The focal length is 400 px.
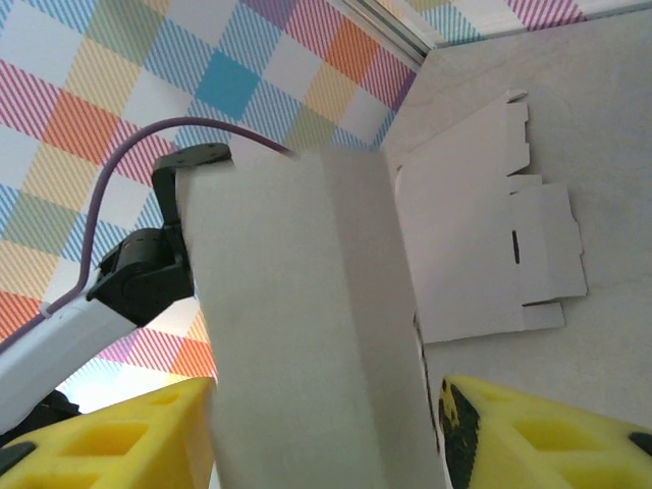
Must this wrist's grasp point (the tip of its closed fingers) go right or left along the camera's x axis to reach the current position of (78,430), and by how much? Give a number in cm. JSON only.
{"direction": "left", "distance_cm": 4.3}

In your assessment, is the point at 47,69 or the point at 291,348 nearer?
the point at 291,348

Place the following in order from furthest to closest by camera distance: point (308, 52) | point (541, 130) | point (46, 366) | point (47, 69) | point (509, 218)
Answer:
point (308, 52), point (47, 69), point (541, 130), point (509, 218), point (46, 366)

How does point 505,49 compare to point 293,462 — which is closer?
point 293,462

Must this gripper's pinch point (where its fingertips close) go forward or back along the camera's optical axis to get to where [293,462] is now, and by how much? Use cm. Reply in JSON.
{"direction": "back", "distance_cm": 1.9}

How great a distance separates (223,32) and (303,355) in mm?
723

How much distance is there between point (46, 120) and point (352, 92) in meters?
0.528

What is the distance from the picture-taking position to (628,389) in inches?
12.66

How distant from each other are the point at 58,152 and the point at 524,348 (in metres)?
0.714

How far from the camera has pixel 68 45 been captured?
59.6cm

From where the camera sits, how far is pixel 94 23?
59.9 cm

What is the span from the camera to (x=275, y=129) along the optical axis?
29.58 inches

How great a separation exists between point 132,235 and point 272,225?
361 mm

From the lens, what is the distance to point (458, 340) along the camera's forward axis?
471 millimetres

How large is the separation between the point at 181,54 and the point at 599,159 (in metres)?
0.615

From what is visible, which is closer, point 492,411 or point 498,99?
point 492,411

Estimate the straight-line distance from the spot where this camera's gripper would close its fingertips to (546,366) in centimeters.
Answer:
36.6

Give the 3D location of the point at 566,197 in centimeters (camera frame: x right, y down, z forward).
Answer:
(25.6, -5.1, 41.5)

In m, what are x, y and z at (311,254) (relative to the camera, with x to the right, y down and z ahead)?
(-0.002, 0.001, 0.072)

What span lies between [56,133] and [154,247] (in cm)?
41.1

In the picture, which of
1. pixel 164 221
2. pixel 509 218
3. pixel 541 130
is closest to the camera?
pixel 164 221

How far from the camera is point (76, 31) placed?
23.38 inches

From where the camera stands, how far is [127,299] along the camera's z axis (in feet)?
1.159

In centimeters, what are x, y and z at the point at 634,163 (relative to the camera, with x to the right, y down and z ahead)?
(29.9, -7.9, 37.9)

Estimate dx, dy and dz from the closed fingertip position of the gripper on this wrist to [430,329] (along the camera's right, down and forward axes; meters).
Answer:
(0.133, 0.068, 0.399)

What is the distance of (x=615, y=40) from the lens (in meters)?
0.442

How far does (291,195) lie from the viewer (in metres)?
0.071
